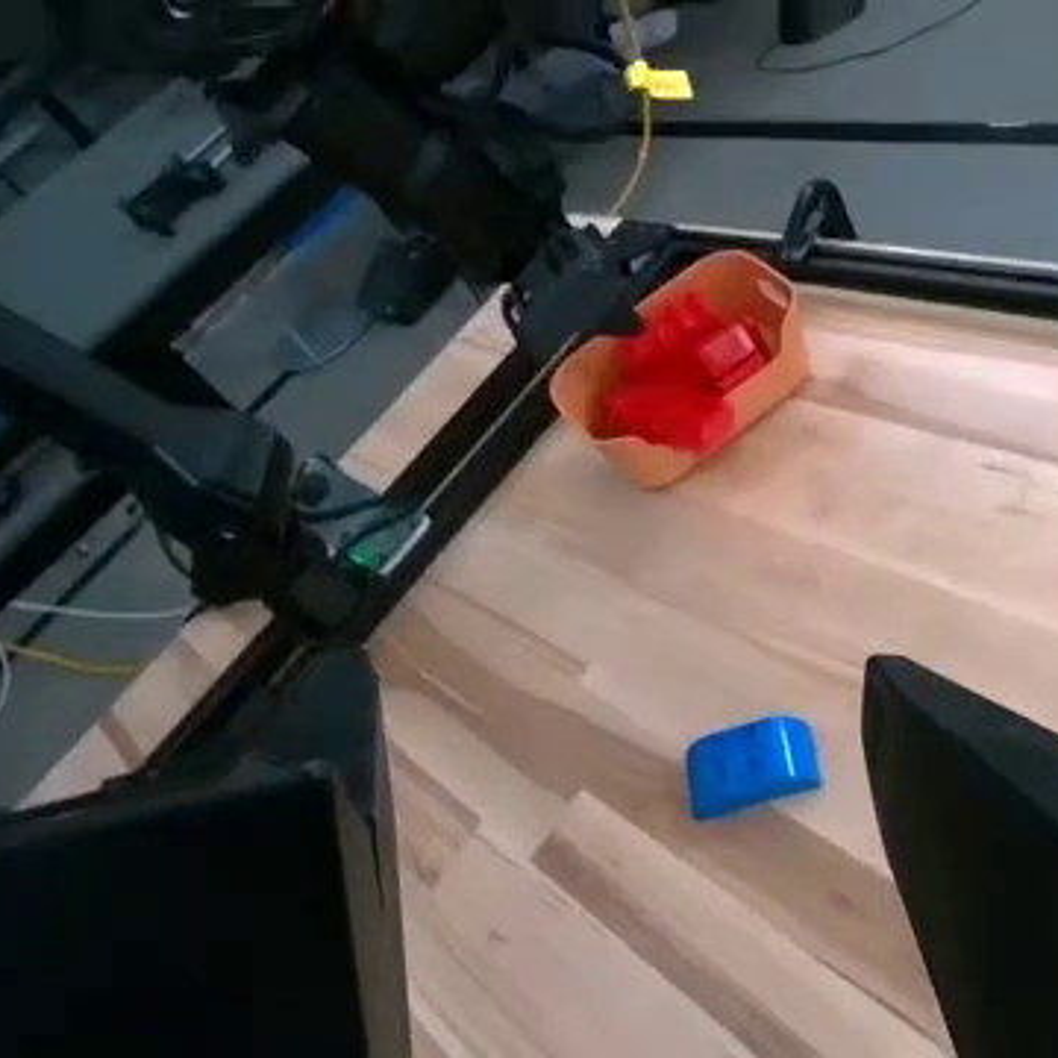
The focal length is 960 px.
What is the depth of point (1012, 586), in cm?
45.4
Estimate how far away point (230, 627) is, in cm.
71.3
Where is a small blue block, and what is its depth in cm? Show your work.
Pixel: (756, 759)
Opposite edges: (689, 782), (816, 745)
Apparent span = sqrt((816 - 689)^2 + (782 - 745)^2) = 132 px
Actual span: about 6.1 cm
Depth = focal length * actual span / apparent span = 960 * 6.1 / 132 = 44.4 cm
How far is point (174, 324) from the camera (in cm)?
87.4
